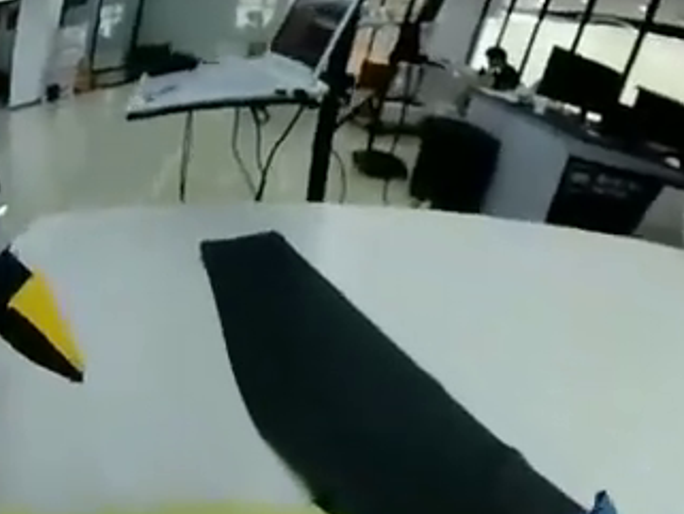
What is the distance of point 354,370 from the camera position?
30.0cm

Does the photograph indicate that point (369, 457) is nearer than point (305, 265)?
Yes

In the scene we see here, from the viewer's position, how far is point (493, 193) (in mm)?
2378

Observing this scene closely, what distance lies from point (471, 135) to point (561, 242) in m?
2.027

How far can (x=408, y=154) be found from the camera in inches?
142.70

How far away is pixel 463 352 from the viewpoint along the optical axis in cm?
32.6

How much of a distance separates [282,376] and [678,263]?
2.180 feet

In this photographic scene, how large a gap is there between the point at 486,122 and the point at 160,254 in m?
2.382

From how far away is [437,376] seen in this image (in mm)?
301

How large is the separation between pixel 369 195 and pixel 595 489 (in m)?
2.701

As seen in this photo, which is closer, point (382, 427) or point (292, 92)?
point (382, 427)

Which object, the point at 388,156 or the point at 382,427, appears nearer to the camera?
the point at 382,427

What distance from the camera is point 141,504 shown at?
19.8 centimetres

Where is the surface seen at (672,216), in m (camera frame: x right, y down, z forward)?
(1.625, -0.289, 1.851)

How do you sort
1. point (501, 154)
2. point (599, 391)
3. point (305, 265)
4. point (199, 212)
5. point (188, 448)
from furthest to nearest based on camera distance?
1. point (501, 154)
2. point (199, 212)
3. point (305, 265)
4. point (599, 391)
5. point (188, 448)

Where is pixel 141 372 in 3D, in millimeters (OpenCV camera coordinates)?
(-143, 67, 284)

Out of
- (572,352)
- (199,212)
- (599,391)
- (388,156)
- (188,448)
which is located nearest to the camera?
(188,448)

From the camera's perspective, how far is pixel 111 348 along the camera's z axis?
11.94 inches

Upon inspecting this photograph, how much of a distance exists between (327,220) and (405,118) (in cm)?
400.6

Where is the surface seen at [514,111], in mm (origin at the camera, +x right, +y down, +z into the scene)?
(842, -800, 2194)

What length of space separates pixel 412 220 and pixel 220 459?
0.380m

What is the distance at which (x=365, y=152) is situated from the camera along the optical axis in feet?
10.938

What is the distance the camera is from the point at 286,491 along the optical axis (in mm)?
214
